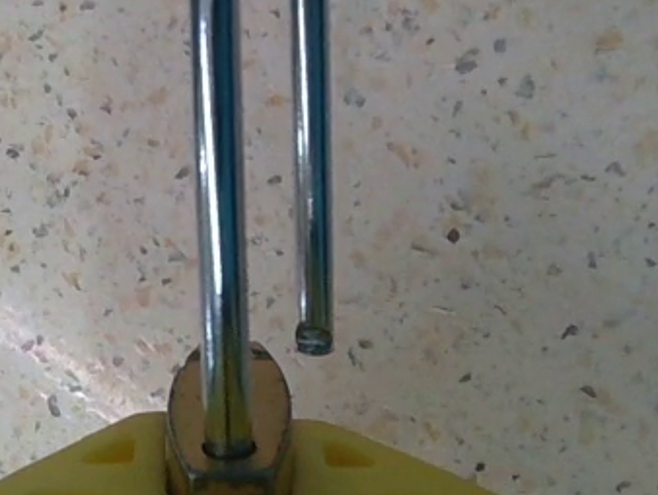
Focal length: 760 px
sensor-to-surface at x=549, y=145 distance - 122 millimeters.
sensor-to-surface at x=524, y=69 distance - 122 millimeters.
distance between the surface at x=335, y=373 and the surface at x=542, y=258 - 37 millimeters.
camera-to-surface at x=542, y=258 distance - 122 millimeters.
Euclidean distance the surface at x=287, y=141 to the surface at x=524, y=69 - 39 millimeters.
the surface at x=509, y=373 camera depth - 123 millimeters.
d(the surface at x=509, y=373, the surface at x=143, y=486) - 67 millimeters.
